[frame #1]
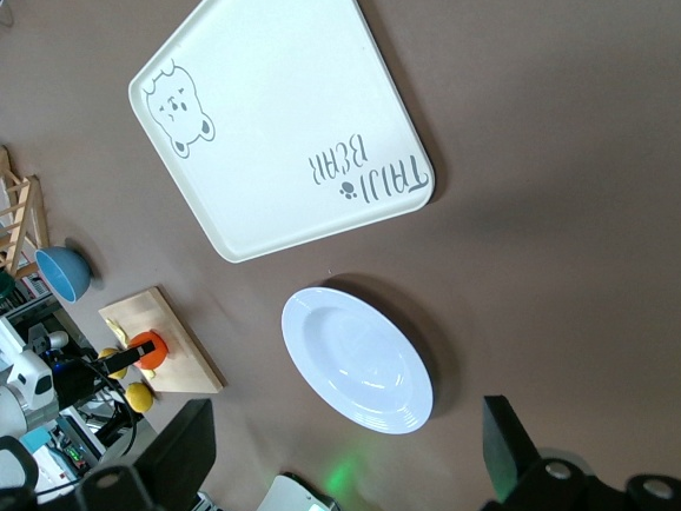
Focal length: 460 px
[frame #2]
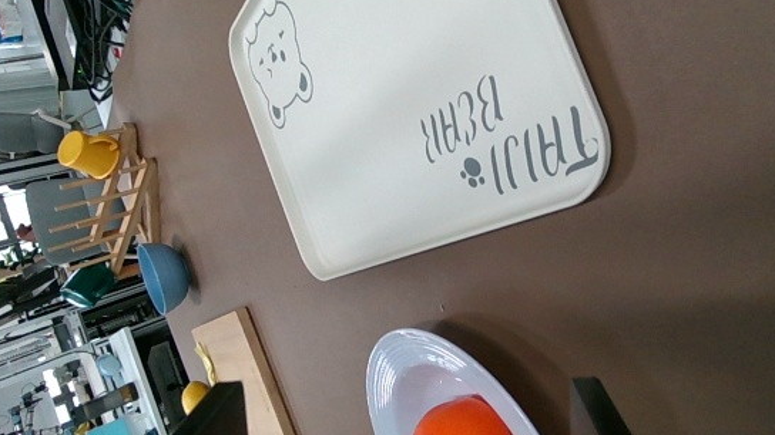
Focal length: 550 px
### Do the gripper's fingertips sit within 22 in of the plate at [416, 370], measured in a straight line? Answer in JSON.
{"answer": true}

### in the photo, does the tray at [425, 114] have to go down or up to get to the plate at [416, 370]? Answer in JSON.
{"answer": "down"}

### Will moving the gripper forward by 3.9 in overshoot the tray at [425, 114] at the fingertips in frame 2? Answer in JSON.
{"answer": false}

